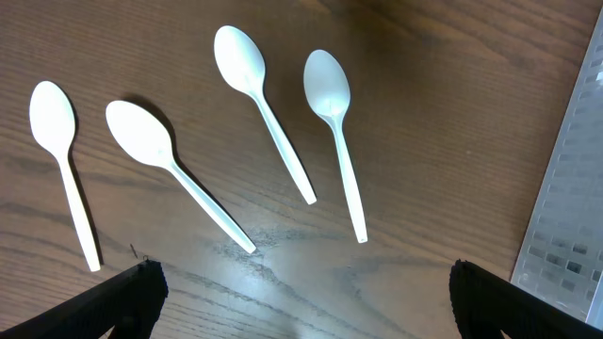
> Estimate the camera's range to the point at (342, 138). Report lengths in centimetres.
26.2 cm
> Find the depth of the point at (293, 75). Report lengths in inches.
10.3 in
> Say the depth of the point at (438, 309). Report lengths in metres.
0.269 m
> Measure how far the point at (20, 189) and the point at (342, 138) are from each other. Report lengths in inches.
11.2 in
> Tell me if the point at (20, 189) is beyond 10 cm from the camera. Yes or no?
yes
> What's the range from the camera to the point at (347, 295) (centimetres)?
26.8 cm
